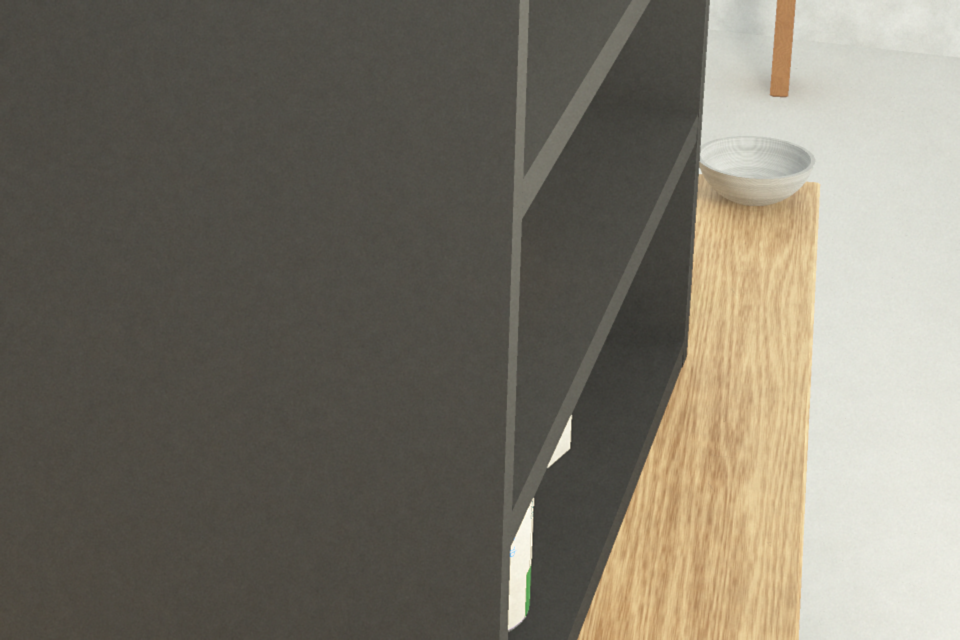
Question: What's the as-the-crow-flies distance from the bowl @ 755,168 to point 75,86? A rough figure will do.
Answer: 0.9 m.

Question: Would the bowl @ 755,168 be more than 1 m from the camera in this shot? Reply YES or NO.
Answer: YES.

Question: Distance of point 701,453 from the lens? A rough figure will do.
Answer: 1.5 m.

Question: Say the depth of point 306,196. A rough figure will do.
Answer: 1.0 m.

